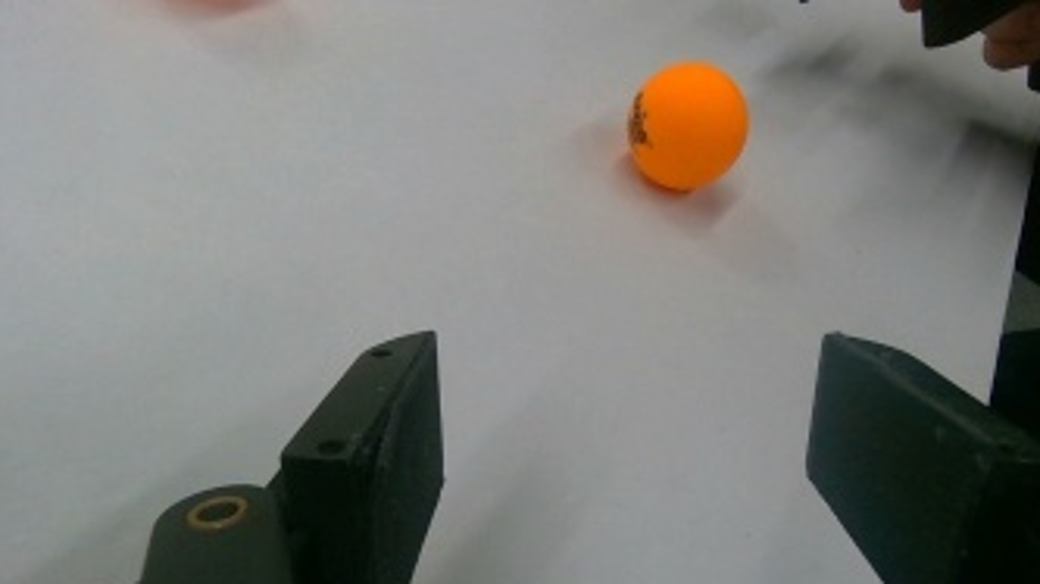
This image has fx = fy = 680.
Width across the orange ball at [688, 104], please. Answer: ~1.5in.
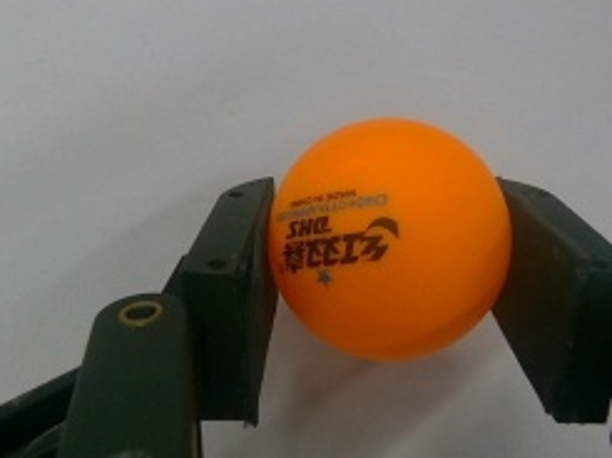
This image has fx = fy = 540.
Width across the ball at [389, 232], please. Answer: ~1.5in.
